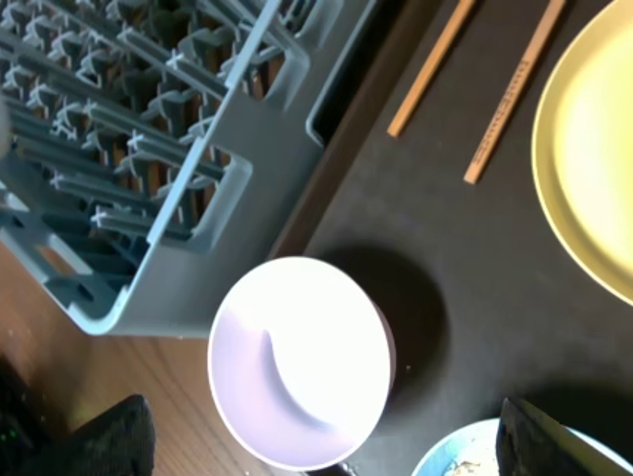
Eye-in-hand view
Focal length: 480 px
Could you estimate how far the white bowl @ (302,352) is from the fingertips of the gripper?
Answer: About 223 mm
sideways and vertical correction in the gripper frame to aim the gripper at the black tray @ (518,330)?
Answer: 109 mm to the right, then 72 mm down
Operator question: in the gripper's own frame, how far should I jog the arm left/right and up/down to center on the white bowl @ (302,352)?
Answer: 13 mm to the left, then 114 mm down
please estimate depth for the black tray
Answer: About 262 mm
